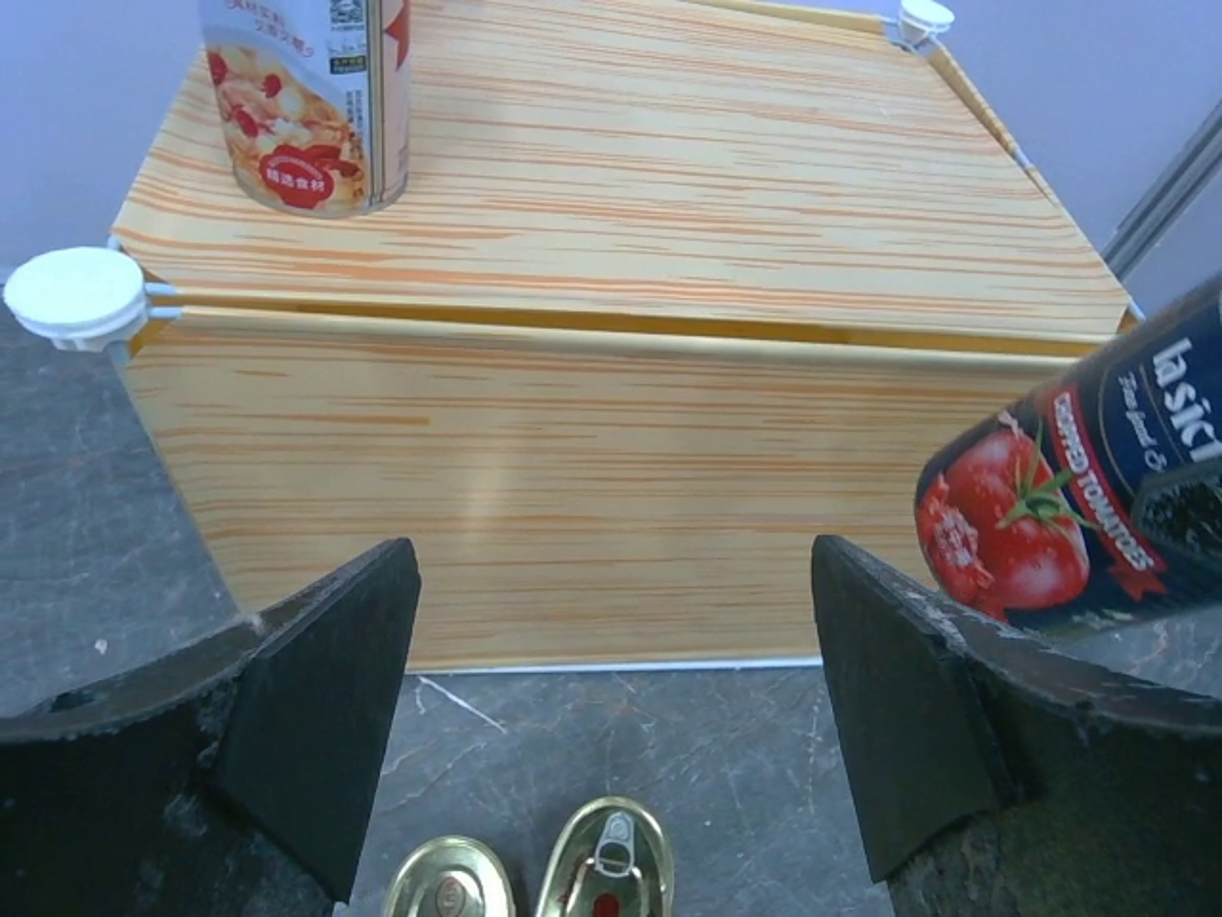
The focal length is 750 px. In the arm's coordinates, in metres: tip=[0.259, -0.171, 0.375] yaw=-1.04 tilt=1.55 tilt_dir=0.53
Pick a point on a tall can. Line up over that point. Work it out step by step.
Tall can: pixel (312, 75)
Spot straight below the gripper: (514, 870)
Gap right in the image ~ -0.097 m
Gap up in the image ~ 0.160 m
Image right, in the arm's axes = (cos(yaw), sin(yaw)) = (cos(-1.04), sin(-1.04)) = (0.506, -0.862)
Image up, in the arm's axes = (-sin(yaw), cos(yaw)) = (0.862, 0.506)
Move = gap right * image right + gap up * image up = -0.097 * (0.506, -0.862) + 0.160 * (0.862, 0.506) = (0.089, 0.165) m
Target = tip + move = (0.259, -0.171) + (0.089, 0.165) = (0.348, -0.006) m
Length of the move = sqrt(0.089**2 + 0.165**2) = 0.187 m
Lined up before moving (within 0.02 m)? 0.187 >= 0.02, so no
